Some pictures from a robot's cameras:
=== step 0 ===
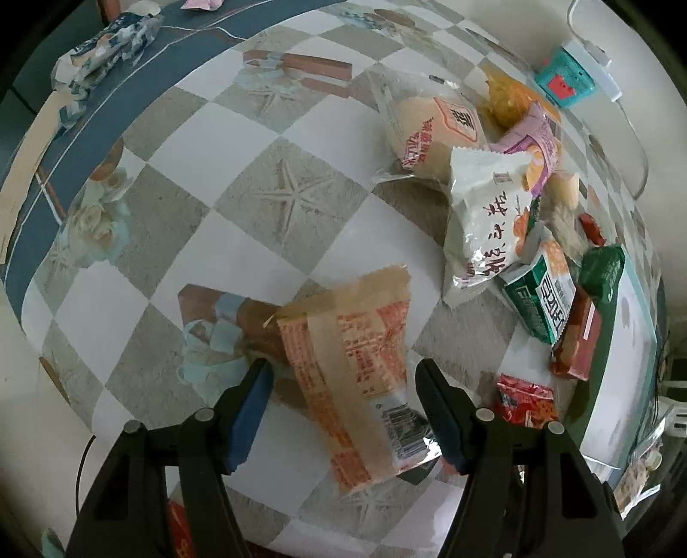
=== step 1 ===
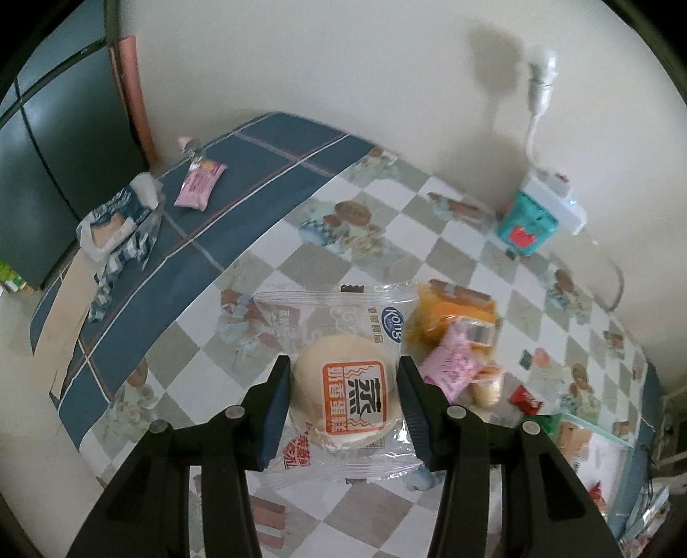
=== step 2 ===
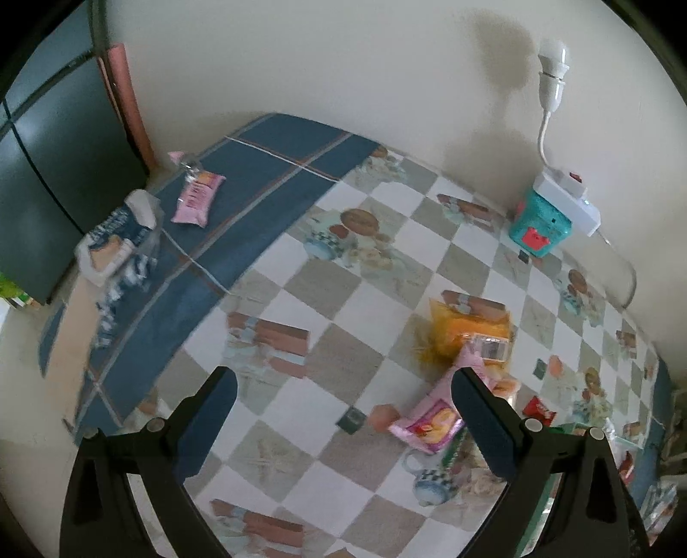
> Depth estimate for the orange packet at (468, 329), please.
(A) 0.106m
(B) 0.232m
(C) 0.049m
B
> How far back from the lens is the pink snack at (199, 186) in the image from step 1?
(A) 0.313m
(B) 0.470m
A
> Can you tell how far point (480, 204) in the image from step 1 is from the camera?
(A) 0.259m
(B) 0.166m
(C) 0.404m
C
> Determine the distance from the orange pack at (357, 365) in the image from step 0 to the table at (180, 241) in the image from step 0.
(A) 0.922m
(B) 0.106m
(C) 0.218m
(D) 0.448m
B
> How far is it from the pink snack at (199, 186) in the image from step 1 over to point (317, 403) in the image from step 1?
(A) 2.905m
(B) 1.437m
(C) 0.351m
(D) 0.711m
C
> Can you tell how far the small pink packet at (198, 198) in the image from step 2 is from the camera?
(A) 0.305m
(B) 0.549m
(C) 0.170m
A
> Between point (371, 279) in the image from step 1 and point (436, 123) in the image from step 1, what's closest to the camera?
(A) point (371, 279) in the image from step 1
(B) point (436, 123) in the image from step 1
A
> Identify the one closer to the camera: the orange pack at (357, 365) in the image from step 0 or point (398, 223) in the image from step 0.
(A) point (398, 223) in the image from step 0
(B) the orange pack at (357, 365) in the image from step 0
B
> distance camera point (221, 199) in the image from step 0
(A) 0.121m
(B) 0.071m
A
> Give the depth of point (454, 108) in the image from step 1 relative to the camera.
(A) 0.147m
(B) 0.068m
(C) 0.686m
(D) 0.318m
D
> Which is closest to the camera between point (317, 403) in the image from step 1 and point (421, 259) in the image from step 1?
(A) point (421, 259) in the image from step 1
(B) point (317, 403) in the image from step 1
B
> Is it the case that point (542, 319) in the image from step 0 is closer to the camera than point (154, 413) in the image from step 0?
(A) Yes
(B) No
B
